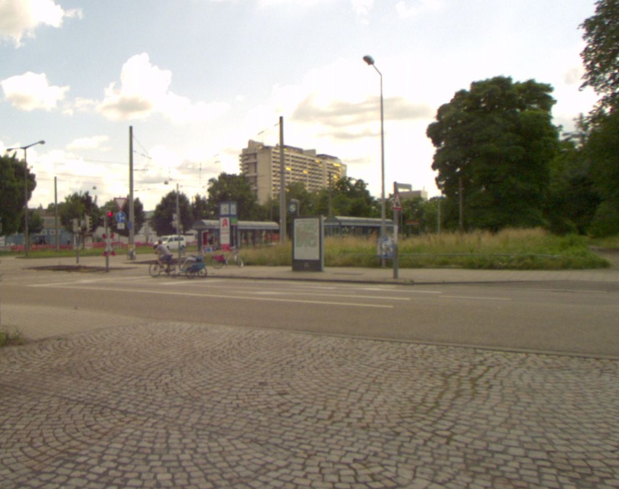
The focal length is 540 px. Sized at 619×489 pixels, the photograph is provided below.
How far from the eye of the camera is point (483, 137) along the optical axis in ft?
217

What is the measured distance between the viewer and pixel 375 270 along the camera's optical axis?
988 inches

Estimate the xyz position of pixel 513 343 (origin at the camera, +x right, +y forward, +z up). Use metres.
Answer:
(2.94, 9.43, -1.54)

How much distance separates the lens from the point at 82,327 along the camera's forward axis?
30.5 ft

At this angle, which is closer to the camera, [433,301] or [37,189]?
[433,301]

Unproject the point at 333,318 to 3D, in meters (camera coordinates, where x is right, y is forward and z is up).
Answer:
(0.32, 11.51, -1.52)

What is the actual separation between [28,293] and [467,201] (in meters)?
61.1

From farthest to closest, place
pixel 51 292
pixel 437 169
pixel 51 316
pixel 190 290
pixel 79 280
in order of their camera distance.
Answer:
pixel 437 169
pixel 79 280
pixel 190 290
pixel 51 292
pixel 51 316

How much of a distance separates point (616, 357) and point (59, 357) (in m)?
7.67

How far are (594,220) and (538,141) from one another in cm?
1582

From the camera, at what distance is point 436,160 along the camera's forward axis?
72.9 metres

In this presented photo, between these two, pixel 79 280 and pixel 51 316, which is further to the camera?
pixel 79 280

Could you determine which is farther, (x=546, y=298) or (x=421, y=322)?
(x=546, y=298)

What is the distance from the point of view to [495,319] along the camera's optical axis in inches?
469

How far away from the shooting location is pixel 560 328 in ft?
35.7

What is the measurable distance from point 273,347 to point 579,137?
57183 millimetres

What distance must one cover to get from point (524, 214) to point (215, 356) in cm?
6549

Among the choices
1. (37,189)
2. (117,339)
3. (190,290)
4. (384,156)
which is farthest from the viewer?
(37,189)

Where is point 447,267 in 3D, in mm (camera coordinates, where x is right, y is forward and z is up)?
(5122, 24099, -957)

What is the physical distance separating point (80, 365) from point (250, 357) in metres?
2.36

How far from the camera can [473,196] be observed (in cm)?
6964

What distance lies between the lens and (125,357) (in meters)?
7.24

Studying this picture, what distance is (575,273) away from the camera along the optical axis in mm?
22316
